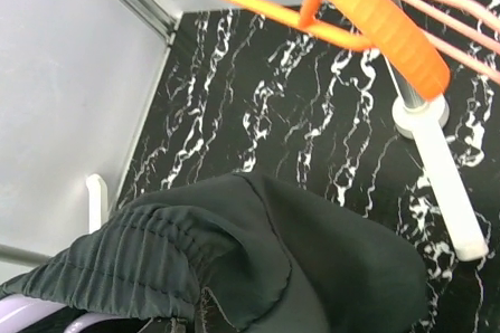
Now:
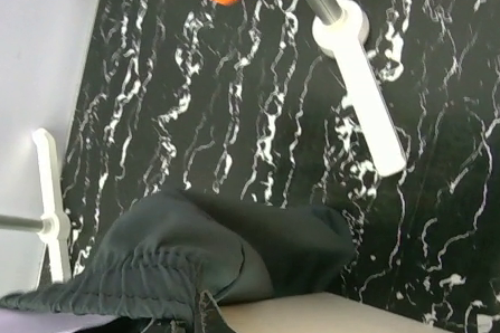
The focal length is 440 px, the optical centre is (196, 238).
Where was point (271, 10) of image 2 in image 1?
[346, 87]
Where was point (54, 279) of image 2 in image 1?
hidden
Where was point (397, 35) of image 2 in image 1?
[478, 123]
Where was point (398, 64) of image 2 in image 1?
[479, 151]
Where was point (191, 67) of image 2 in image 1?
[259, 132]
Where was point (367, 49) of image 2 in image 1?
[446, 134]
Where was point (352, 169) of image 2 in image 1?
[427, 249]
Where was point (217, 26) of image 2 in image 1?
[288, 96]
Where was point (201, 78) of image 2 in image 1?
[269, 144]
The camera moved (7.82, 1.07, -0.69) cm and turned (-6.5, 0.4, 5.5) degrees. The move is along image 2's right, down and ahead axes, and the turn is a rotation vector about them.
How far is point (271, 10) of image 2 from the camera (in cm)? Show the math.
Same point in image 1: (346, 87)
Lens distortion: small
Corrected for the turn = (346, 87) rotated by (6.5, -0.4, -5.5) degrees = (332, 15)
Parallax in x = 332 - 271 = 61 px
Pixels from centre = 332 - 196 = 136 px
Depth = (focal length * move right - pixels from centre * move ahead) / parallax = (440 * 7.82 - 136 * (-0.69)) / 61 = (3440.8 - (-93.84)) / 61 = 3534.64 / 61 = 57.9 cm
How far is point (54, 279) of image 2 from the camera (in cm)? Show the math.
Same point in image 1: hidden, so can't triangulate
Estimated depth ~ 76.5 cm
